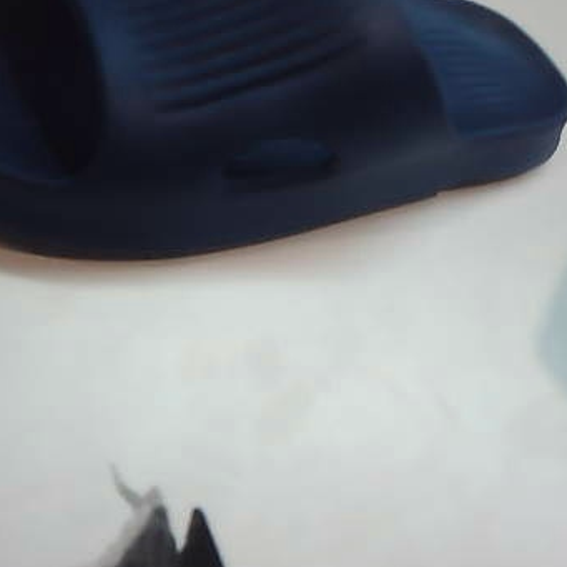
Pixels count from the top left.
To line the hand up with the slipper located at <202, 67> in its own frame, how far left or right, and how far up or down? 5 millimetres to the left / 21 millimetres up
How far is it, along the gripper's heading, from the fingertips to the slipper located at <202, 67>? 133 millimetres
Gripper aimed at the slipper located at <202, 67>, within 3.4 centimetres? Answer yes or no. yes
